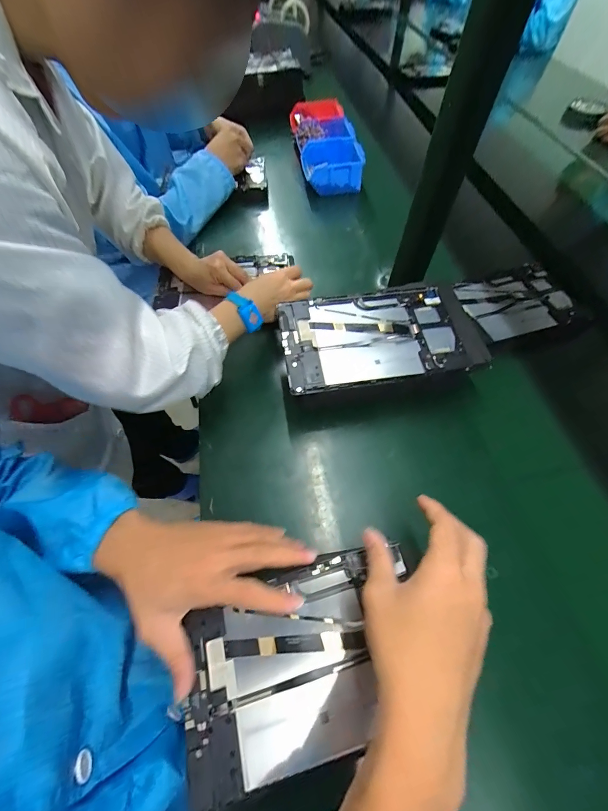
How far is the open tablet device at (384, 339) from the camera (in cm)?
43.7
